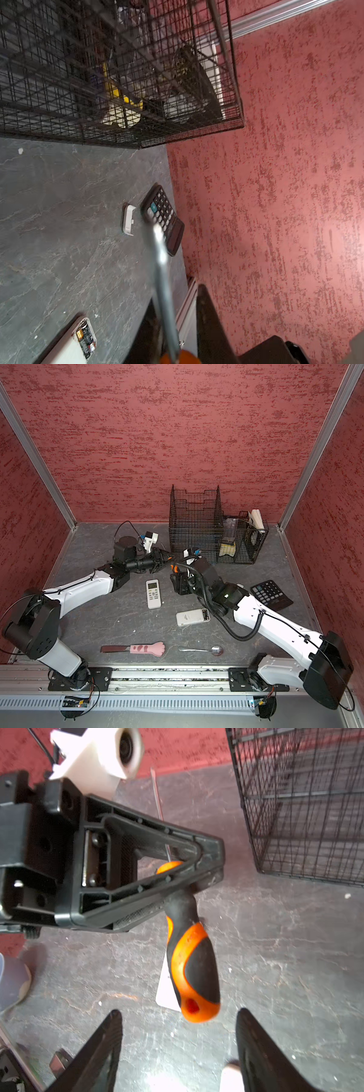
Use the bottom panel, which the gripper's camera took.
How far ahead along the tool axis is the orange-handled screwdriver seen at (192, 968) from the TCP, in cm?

about 1.4 cm

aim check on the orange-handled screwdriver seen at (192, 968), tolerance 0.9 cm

no

